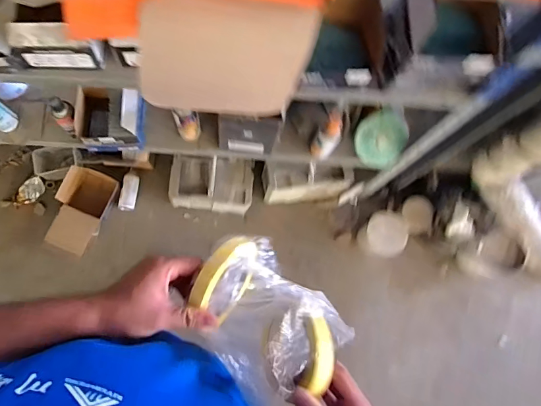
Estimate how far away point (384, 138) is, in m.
1.07
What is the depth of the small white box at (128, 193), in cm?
150.7
